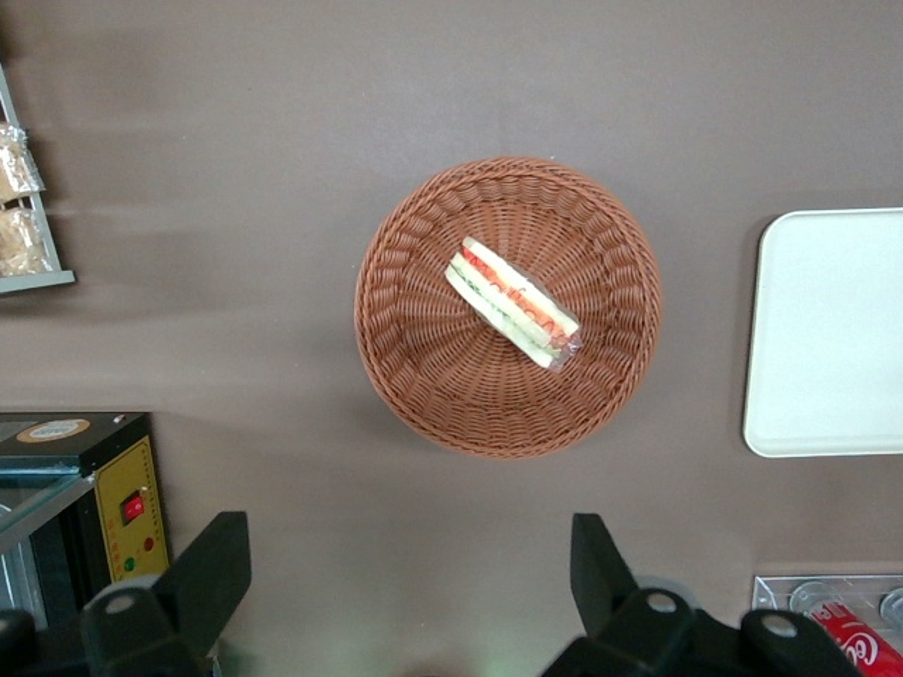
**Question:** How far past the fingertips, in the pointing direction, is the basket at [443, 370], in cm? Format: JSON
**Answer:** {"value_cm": 41.8}

